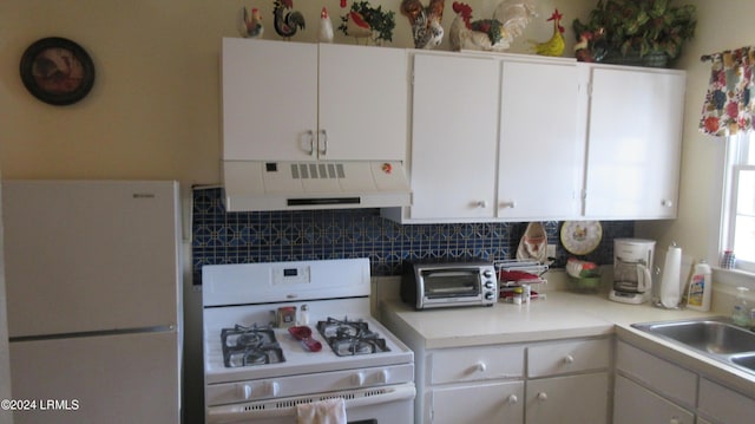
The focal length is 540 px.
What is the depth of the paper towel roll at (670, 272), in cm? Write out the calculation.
Edges: (675, 243), (668, 308)
True size ~ 33.8 cm
Size in pixels = sqrt((675 - 668)**2 + (308 - 243)**2) = 65 px
Depth = focal length * true size / size in pixels = 540 * 33.8 / 65 = 280.8 cm
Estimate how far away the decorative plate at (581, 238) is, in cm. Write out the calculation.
Edges: (559, 236), (602, 236)
True size ~ 25.1 cm
Size in pixels = 602 - 559 = 43 px
Depth = focal length * true size / size in pixels = 540 * 25.1 / 43 = 315.2 cm
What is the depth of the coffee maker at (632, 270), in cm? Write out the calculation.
Edges: (635, 238), (629, 304)
True size ~ 35.4 cm
Size in pixels = sqrt((635 - 629)**2 + (304 - 238)**2) = 66 px
Depth = focal length * true size / size in pixels = 540 * 35.4 / 66 = 289.6 cm
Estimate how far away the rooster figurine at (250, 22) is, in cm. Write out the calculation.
Edges: (251, 7), (251, 38)
True size ~ 13.3 cm
Size in pixels = 38 - 7 = 31 px
Depth = focal length * true size / size in pixels = 540 * 13.3 / 31 = 231.7 cm
